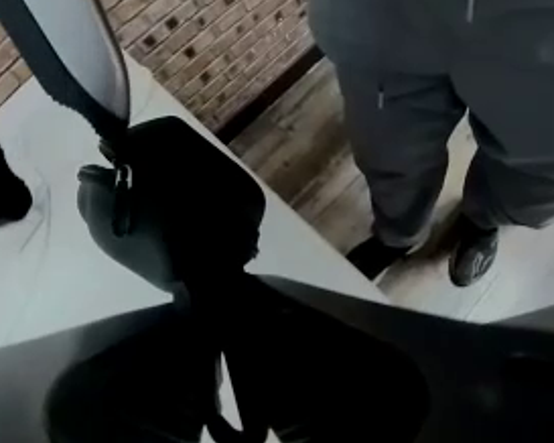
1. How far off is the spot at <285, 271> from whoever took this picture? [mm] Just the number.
188
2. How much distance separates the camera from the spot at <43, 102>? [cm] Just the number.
36.5
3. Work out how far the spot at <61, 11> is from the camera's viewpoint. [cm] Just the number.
4.6
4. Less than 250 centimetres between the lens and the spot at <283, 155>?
Yes
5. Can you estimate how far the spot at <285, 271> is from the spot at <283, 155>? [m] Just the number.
0.883
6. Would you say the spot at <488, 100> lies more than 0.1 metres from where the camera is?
Yes
